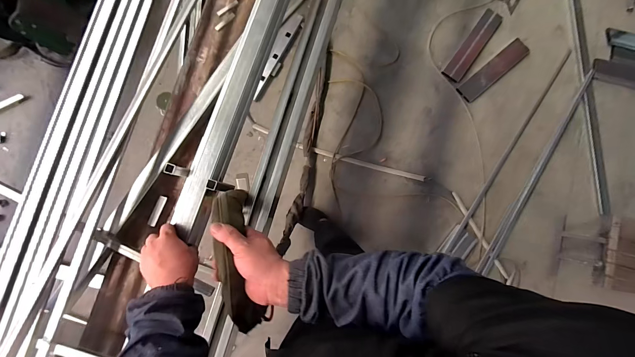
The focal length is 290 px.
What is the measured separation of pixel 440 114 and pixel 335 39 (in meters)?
0.667

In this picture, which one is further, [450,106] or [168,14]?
[450,106]

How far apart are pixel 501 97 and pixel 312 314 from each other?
157.4cm

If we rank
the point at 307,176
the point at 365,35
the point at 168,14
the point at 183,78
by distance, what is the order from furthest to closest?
the point at 365,35 > the point at 307,176 > the point at 183,78 > the point at 168,14

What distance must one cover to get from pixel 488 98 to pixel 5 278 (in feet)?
6.110

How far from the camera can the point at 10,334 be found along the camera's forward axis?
589 mm

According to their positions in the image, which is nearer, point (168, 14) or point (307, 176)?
point (168, 14)

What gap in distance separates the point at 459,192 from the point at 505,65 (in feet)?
2.358

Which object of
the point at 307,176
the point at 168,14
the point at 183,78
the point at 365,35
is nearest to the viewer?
the point at 168,14

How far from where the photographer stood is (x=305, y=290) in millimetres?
384

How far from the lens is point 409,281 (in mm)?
365

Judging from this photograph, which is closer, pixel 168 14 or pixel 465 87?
pixel 168 14

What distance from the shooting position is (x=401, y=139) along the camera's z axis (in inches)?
57.14

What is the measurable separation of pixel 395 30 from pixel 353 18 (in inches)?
9.02

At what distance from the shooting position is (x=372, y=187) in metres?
1.414

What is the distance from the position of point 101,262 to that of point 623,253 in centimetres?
176.4

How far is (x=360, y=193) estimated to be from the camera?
4.664ft

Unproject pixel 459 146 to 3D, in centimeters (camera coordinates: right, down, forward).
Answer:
(71.5, -16.2, 144.5)

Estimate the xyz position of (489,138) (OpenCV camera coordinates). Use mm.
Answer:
(875, -202, 1457)

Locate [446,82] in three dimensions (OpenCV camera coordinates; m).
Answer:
(0.670, -0.499, 1.486)

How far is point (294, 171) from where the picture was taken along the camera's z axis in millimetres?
1418

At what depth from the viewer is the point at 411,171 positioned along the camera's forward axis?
1.429 meters

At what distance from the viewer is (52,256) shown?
61.6cm
